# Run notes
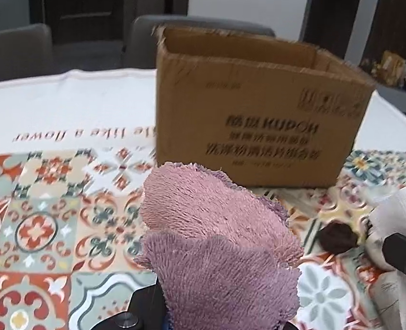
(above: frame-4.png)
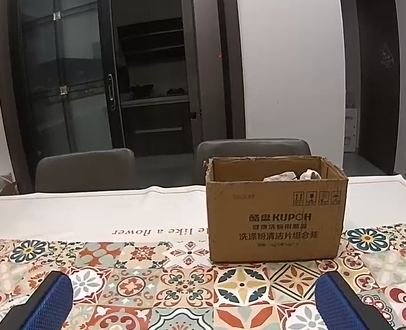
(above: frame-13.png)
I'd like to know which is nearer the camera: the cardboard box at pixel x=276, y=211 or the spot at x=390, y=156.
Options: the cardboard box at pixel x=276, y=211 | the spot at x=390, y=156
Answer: the cardboard box at pixel x=276, y=211
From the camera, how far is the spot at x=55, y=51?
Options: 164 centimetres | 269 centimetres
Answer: 164 centimetres
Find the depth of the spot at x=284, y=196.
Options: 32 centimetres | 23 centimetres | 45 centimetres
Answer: 45 centimetres
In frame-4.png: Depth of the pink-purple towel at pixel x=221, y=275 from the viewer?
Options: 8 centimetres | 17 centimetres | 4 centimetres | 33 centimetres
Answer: 8 centimetres
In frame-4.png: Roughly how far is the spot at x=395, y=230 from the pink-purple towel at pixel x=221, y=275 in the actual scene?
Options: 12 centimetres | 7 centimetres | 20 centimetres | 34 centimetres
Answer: 12 centimetres
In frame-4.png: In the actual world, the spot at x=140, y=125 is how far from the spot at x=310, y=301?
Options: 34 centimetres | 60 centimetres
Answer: 34 centimetres
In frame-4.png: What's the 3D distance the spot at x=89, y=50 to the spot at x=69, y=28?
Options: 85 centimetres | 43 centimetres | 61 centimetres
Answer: 43 centimetres
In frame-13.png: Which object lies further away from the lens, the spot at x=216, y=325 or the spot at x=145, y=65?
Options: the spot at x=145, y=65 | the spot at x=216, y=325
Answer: the spot at x=145, y=65
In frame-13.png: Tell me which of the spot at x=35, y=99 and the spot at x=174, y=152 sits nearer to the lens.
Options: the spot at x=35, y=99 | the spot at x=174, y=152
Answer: the spot at x=35, y=99
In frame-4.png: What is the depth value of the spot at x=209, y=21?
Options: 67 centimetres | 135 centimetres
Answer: 67 centimetres
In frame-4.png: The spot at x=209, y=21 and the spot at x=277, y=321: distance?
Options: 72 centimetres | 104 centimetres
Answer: 72 centimetres
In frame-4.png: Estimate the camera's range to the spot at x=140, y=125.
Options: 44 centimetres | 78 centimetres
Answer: 44 centimetres
